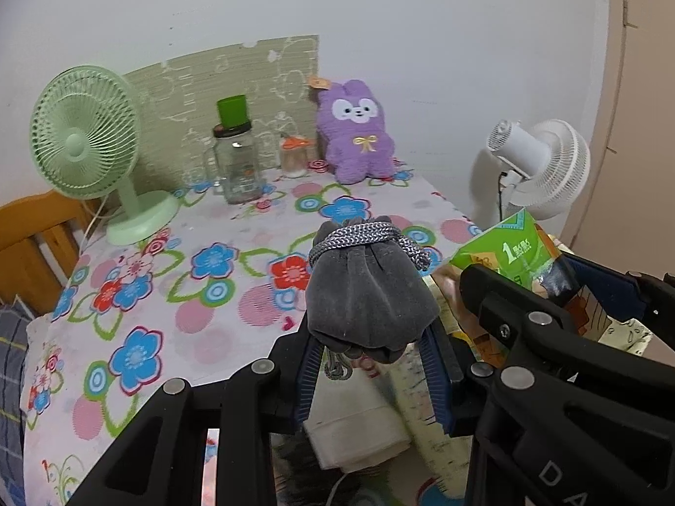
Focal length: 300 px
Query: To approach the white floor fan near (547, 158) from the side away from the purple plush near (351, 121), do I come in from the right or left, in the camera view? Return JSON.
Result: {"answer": "right"}
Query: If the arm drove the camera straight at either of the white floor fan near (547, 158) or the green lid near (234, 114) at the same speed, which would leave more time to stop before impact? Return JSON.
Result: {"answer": "the white floor fan"}
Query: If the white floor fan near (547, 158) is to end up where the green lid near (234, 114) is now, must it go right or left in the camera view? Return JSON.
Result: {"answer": "left"}
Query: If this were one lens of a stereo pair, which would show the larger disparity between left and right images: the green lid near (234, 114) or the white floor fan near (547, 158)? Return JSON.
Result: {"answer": "the green lid"}
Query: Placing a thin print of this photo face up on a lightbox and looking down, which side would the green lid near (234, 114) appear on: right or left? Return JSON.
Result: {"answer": "left"}
